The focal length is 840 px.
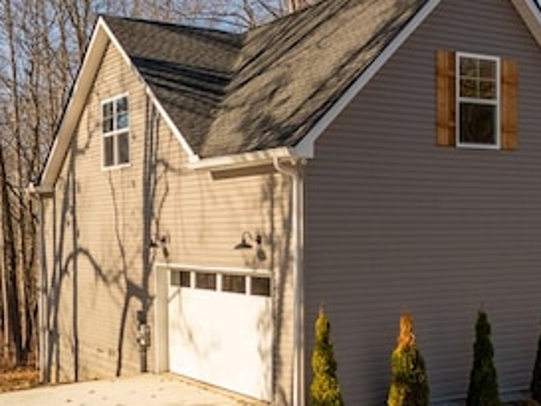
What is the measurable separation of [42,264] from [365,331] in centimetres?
1242

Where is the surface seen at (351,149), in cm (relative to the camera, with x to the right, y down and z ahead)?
(119, -78, 1224)

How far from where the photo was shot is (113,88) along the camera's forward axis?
17887 millimetres

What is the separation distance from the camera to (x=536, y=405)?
12.7 meters

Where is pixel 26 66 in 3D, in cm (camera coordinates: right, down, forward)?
(-869, -492, 3257)

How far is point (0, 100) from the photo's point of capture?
110 feet

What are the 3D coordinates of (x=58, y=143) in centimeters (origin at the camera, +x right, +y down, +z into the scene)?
(-476, -134, 2032)

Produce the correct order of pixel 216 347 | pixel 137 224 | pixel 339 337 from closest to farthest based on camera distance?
pixel 339 337, pixel 216 347, pixel 137 224

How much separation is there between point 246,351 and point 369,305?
7.68ft

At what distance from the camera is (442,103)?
12.9m

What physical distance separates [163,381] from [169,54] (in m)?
6.24

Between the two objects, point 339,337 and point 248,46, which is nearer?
point 339,337

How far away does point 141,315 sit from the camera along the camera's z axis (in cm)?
1675

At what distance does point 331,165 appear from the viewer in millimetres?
12073

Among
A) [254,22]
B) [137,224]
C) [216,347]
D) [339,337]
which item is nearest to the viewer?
[339,337]

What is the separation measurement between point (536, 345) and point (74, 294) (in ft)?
36.3

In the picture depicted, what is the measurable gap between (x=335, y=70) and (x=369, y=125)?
104 centimetres

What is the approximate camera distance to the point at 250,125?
13.5 m

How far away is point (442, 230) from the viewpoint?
42.2 ft

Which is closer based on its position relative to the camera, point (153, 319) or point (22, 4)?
point (153, 319)

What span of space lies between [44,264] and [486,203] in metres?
12.8

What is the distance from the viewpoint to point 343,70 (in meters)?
12.5
